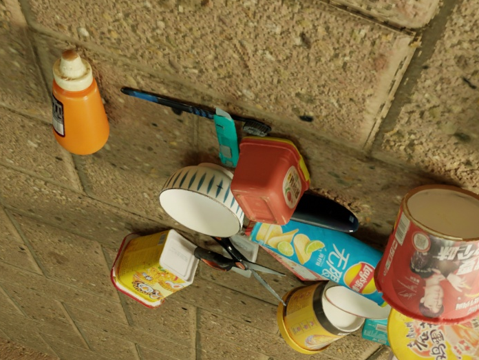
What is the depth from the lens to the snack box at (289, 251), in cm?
97.3
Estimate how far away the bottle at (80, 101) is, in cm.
74.7
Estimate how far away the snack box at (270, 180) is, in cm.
75.8
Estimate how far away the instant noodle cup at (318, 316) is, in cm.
105.8
